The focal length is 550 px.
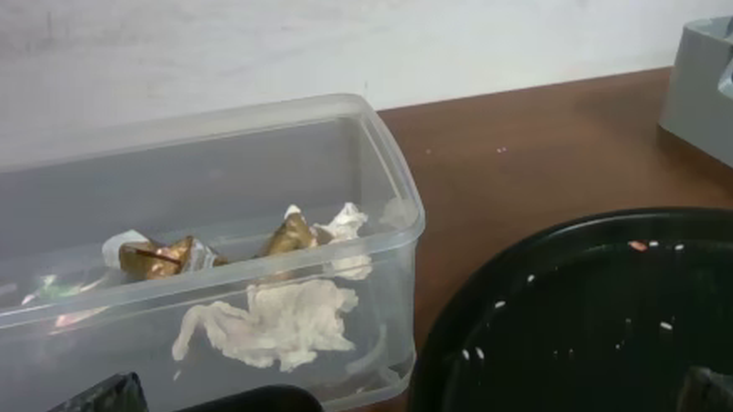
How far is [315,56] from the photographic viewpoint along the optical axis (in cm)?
59.3

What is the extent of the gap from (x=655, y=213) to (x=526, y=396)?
184 mm

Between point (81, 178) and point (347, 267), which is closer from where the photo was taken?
point (347, 267)

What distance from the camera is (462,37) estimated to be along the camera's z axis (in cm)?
61.2

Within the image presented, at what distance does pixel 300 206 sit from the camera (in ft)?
1.409

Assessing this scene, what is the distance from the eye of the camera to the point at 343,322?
0.271 meters

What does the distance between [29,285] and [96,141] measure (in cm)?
11.9

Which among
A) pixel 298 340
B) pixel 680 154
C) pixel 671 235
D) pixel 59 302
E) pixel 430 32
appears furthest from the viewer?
pixel 430 32

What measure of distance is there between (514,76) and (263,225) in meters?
0.379

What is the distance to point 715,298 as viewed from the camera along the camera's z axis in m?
0.323

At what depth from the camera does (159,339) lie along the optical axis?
0.249 m

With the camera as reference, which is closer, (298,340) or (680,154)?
(298,340)

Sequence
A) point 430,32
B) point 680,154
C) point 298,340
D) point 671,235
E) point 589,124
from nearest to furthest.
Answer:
point 298,340, point 671,235, point 680,154, point 589,124, point 430,32

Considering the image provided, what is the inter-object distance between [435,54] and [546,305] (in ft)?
1.213

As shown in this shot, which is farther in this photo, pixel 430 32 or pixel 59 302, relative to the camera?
pixel 430 32

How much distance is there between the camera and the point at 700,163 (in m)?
0.477

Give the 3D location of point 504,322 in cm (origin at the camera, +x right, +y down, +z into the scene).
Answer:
(8.5, 7.2, 32.8)

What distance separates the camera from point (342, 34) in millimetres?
587

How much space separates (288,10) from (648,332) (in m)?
0.450

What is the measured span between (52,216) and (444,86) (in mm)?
420

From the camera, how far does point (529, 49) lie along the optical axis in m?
0.635

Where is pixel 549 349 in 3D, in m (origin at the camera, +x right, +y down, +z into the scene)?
(0.107, 0.083, 0.307)

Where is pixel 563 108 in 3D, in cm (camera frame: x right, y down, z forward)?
(22.4, -11.1, 60.0)
